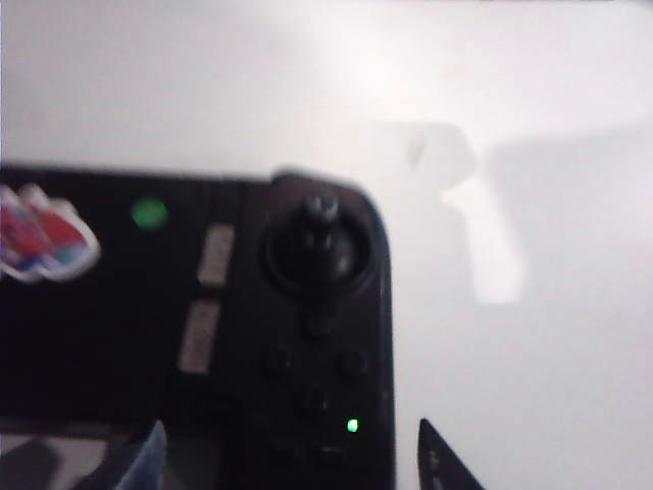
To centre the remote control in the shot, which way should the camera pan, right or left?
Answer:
Left
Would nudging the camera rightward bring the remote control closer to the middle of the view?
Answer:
No
